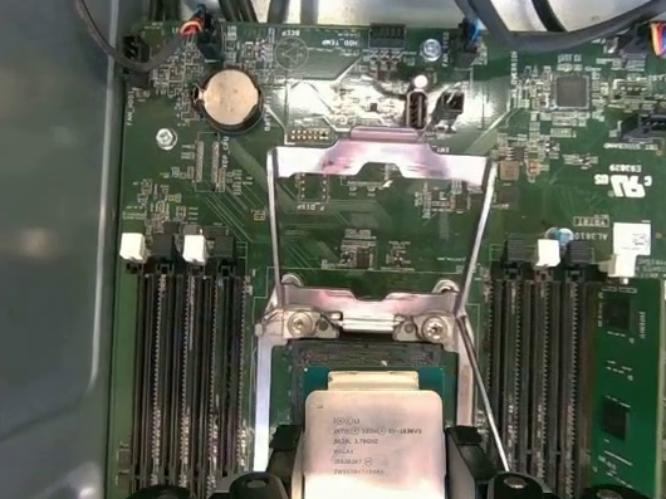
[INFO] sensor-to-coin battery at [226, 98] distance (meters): 0.176
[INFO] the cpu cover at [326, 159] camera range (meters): 0.134
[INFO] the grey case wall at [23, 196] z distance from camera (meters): 0.134
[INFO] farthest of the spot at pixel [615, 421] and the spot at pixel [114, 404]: spot at pixel [114, 404]
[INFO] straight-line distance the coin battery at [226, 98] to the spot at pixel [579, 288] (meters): 0.140
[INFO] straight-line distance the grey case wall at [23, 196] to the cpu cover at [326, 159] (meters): 0.081
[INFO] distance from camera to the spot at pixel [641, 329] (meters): 0.147
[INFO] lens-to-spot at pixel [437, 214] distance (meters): 0.178
